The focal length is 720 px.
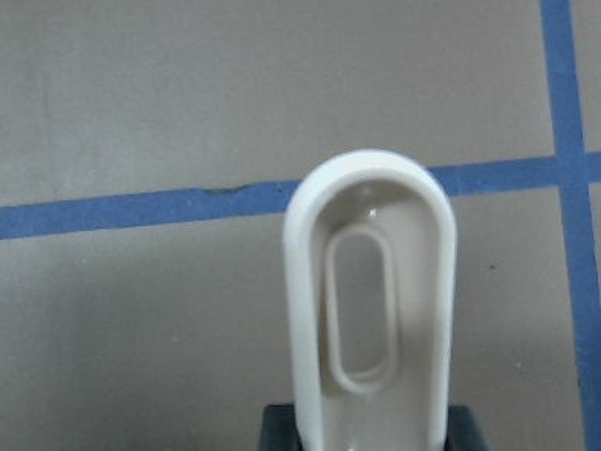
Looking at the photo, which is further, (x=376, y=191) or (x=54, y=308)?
(x=54, y=308)

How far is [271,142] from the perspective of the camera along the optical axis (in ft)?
0.74

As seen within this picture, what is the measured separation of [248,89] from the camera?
8.90 inches

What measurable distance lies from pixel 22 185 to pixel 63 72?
0.122ft

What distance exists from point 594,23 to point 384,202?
0.13 metres

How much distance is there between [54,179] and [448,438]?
0.14m

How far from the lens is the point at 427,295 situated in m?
0.14

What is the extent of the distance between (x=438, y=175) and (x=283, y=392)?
3.29 inches

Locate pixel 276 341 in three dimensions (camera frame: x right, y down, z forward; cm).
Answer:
(-0.8, 3.6, 22.1)

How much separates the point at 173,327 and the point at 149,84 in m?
0.08

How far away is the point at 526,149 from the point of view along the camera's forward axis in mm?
227

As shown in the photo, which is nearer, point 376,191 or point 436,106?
point 376,191

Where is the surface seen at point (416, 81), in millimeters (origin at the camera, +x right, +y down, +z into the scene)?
(37, -45, 228)

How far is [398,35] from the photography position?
228mm

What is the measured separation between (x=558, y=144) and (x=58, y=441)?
182 millimetres

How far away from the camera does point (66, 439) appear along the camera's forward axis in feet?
0.71

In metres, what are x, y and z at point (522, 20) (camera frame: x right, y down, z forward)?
(0.071, -0.065, 0.230)

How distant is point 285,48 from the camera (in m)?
0.23

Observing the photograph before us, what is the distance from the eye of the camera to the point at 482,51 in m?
0.23

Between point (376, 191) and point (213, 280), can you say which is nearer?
point (376, 191)

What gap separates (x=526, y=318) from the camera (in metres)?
0.22
